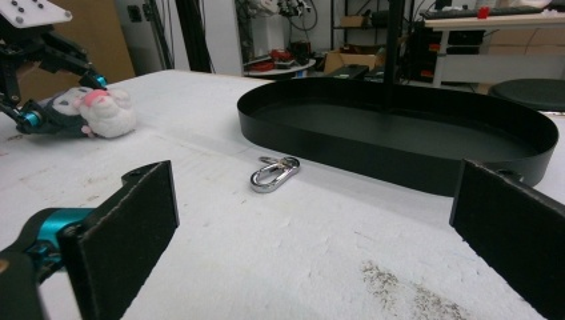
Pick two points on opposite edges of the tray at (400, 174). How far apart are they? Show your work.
Physical size ≈ 24.8 cm
Edge pixels: (240, 119), (551, 154)
Size in the image = √((551 − 240)² + (154 − 119)²) = 313 px
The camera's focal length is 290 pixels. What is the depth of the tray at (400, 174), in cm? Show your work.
Distance from the camera = focal length × physical size ÷ size in the image = 290 × 24.8 ÷ 313 = 23.0 cm
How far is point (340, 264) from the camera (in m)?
0.160
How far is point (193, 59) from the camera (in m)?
1.448
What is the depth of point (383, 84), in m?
0.338
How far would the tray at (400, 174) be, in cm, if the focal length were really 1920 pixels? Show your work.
Distance from the camera = focal length × physical size ÷ size in the image = 1920 × 24.8 ÷ 313 = 152.1 cm
